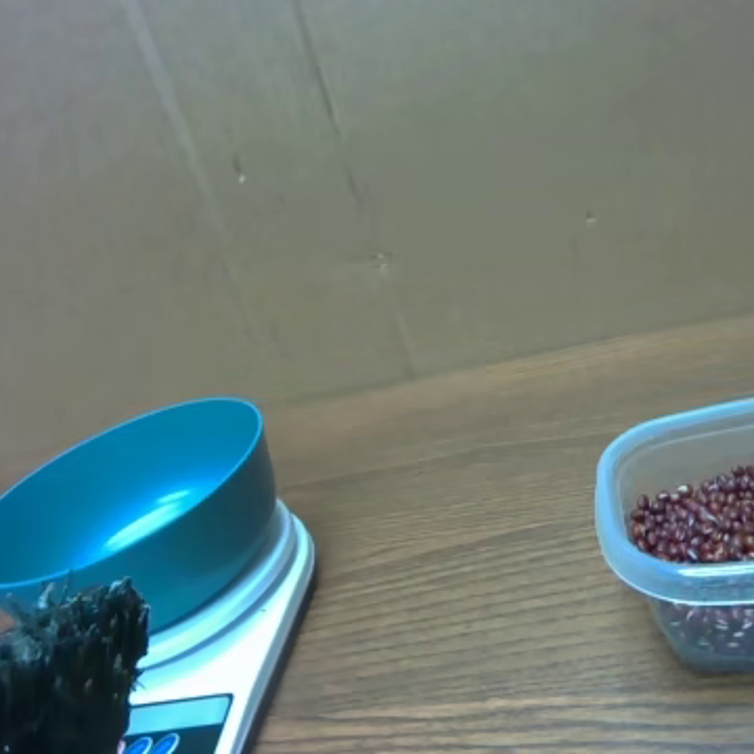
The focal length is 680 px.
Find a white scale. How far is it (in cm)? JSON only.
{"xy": [214, 660], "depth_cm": 34.6}
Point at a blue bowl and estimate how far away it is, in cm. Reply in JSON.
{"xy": [147, 505], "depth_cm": 44.7}
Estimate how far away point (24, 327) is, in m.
0.693
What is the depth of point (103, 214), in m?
0.632
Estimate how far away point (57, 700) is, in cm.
7.6
